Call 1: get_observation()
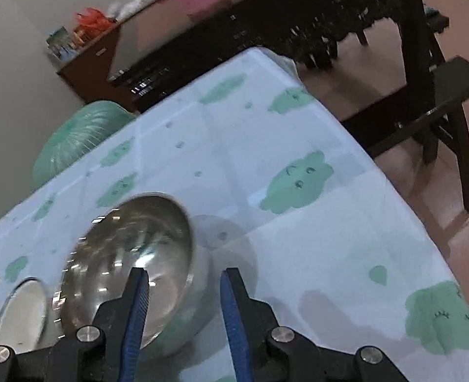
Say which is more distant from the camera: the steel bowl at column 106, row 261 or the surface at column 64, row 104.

The surface at column 64, row 104

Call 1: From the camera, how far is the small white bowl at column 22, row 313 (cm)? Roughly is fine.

24cm

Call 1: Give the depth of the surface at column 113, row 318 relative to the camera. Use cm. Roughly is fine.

8cm

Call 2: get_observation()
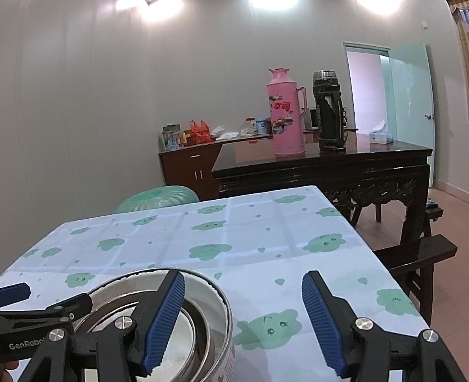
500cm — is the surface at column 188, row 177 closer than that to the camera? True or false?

True

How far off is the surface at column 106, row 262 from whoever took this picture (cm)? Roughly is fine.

38cm

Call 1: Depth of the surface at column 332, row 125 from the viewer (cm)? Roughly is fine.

26cm

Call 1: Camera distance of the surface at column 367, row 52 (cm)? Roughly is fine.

162cm

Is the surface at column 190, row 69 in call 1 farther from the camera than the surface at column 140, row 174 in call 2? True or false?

False

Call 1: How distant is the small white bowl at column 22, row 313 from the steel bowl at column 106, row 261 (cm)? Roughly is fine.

14cm

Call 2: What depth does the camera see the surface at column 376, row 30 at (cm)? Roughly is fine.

256cm

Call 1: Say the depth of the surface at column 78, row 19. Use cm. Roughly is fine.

209cm

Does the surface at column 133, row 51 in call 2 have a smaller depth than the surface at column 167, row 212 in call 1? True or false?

False

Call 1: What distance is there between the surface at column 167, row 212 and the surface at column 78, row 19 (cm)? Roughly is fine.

274cm

